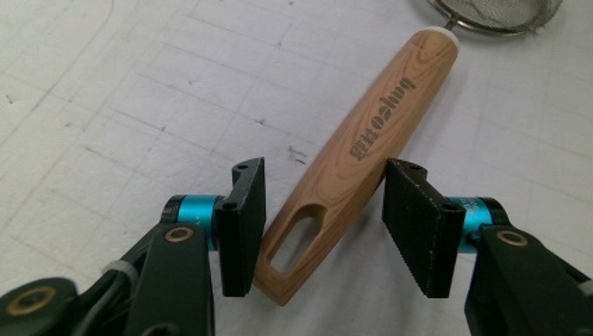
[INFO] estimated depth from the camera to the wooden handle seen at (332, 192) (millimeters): 96
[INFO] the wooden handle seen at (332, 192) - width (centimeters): 2
